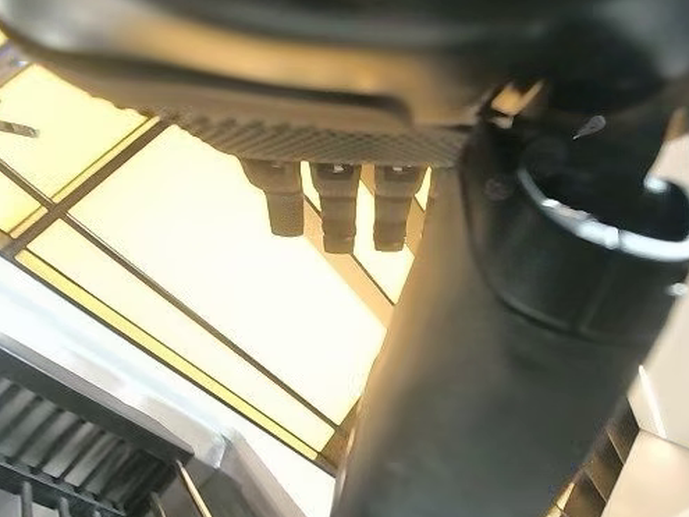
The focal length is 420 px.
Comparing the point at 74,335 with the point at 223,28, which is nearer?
the point at 223,28

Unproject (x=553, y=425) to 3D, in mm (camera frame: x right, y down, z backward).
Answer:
(34, 28, -66)

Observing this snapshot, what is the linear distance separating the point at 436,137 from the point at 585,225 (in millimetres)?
24

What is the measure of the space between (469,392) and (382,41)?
2.07 inches

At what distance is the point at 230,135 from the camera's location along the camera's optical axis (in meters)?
0.08

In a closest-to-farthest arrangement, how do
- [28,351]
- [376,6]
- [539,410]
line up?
[376,6] → [539,410] → [28,351]

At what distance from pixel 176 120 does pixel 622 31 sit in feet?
0.20

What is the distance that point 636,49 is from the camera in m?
0.04

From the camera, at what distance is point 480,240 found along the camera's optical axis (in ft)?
0.20

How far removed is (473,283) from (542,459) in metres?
0.04

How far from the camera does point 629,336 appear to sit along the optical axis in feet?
0.18

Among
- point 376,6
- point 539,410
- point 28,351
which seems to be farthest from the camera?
point 28,351

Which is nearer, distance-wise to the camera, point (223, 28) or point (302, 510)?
point (223, 28)

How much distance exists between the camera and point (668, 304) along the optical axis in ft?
0.18

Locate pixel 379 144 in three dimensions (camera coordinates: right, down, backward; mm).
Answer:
(6, -18, -68)

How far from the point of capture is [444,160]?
0.07 metres

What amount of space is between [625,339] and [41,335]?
0.48 meters

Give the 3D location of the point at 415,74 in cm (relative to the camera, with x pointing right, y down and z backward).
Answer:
(0.8, -2.2, -5.1)

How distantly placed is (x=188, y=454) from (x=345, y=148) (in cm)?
48.4

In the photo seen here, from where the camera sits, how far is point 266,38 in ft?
0.16

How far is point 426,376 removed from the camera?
2.81 inches

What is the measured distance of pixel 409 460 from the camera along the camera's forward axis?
7.7 centimetres

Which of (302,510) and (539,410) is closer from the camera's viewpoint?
(539,410)
